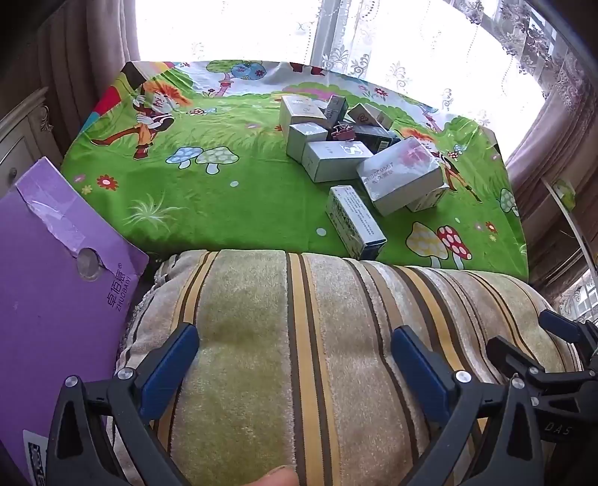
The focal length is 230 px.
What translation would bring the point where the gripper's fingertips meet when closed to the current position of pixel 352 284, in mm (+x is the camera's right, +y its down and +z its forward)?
(35, -19, 6)

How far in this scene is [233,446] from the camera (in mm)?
65

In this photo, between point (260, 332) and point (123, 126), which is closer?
point (260, 332)

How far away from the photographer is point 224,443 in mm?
65

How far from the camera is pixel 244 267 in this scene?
14.1cm

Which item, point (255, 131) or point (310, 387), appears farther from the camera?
point (255, 131)

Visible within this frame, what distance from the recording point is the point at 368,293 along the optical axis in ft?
0.43

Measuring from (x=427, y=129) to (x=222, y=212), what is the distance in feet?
1.98

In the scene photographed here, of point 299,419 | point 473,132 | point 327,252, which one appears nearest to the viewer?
point 299,419

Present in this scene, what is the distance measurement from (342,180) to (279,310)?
21.9cm

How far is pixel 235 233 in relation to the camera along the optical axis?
0.693 feet

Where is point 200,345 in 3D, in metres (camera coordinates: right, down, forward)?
(-0.047, 0.044, 0.103)

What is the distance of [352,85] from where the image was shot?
0.52m

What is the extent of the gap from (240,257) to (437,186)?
22.3cm

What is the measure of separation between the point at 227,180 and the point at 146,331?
19.4 cm

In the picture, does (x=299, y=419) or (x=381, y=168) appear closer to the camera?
(x=299, y=419)

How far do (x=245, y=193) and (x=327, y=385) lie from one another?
0.688ft

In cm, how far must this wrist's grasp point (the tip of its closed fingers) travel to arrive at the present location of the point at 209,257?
7.4

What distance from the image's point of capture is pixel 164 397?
67 mm

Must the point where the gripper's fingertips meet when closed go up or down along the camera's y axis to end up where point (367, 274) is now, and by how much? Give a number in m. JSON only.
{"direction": "up", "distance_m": 0.024}

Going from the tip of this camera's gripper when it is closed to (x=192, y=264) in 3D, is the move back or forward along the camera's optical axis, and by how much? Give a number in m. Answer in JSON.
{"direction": "forward", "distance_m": 0.019}

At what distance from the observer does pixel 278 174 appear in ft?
0.88

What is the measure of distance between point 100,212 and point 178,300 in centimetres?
18.8

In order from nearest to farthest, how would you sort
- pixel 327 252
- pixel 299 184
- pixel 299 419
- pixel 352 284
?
pixel 299 419, pixel 352 284, pixel 327 252, pixel 299 184

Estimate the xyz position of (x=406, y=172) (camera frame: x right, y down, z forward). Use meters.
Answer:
(0.119, -0.092, 0.214)

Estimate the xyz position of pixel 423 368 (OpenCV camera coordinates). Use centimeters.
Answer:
(5.2, 4.4, 7.5)

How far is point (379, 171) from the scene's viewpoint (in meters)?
0.24
